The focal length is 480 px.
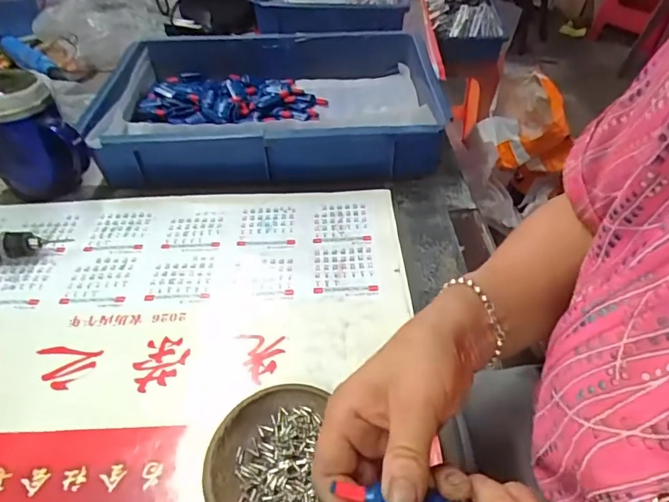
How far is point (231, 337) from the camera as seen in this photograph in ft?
1.402

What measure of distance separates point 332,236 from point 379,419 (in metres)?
0.281

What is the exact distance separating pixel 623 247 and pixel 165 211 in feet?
1.483

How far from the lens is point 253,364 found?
407mm

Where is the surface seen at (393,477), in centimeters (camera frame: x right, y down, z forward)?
(2.8, 11.0, 23.1)

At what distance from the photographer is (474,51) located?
1.237m

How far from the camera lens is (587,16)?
2.356m

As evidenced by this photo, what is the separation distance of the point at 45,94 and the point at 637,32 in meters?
2.632

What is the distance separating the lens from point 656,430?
215 millimetres

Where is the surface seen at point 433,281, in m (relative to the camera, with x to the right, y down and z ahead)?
(0.098, 0.030, 0.471)

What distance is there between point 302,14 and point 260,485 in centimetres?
79.2

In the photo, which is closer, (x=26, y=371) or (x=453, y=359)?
(x=453, y=359)

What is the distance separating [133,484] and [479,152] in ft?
3.764

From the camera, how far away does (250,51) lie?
2.323 feet

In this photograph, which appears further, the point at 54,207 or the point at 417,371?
the point at 54,207

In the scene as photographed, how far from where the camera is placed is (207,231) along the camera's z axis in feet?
1.734

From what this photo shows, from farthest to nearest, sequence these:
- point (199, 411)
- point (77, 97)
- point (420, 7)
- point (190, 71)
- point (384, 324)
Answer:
point (420, 7), point (190, 71), point (77, 97), point (384, 324), point (199, 411)

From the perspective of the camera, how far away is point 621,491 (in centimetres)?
22.2

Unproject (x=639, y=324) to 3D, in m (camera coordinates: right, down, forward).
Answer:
(0.147, 0.035, 0.229)

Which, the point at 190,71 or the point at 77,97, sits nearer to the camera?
the point at 77,97

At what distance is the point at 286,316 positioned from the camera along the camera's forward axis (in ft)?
1.444

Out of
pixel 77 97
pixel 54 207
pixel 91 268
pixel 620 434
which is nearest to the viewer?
pixel 620 434

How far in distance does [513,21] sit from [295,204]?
1.985 meters
